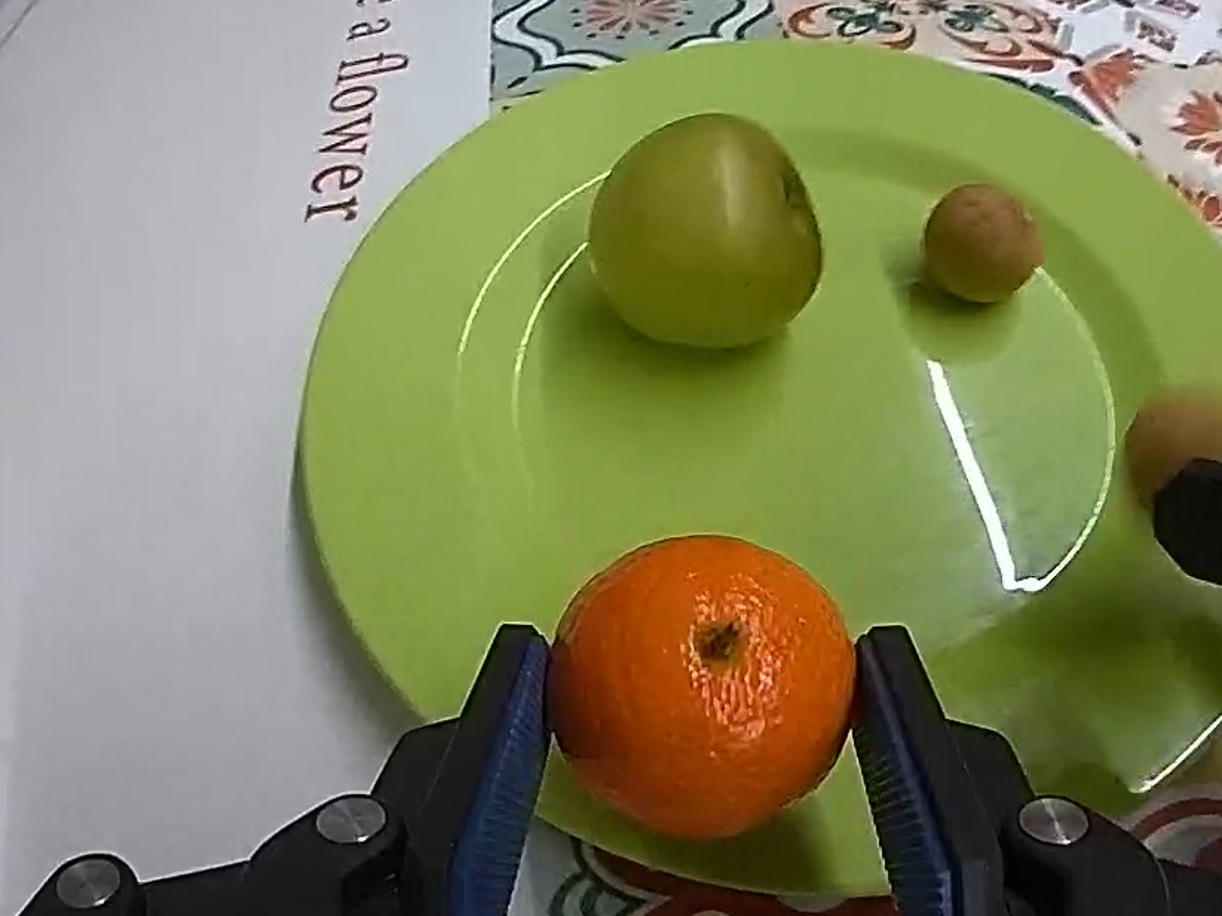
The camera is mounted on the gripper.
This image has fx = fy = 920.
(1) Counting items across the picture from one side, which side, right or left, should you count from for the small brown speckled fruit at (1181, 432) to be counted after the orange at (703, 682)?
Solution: left
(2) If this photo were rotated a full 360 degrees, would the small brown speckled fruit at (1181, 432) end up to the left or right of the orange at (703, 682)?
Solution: right
